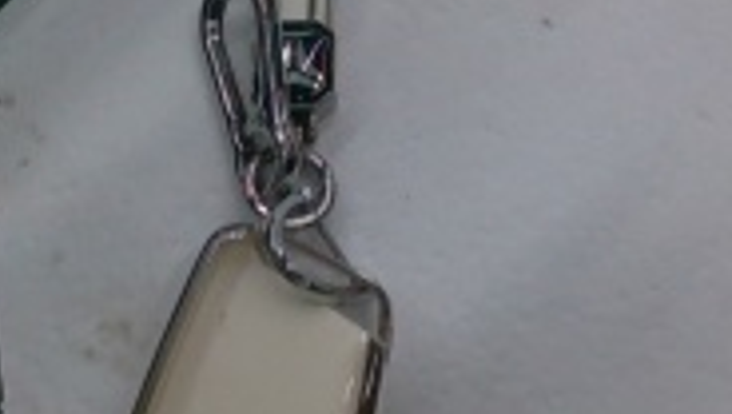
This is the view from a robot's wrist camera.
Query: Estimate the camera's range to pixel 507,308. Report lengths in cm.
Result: about 16 cm
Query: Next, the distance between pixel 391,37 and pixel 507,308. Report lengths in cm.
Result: about 6 cm
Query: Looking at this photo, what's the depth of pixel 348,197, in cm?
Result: about 17 cm
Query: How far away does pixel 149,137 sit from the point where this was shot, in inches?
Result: about 7 in
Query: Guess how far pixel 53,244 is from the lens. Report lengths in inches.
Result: about 7 in
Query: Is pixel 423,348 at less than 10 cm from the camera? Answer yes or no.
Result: no
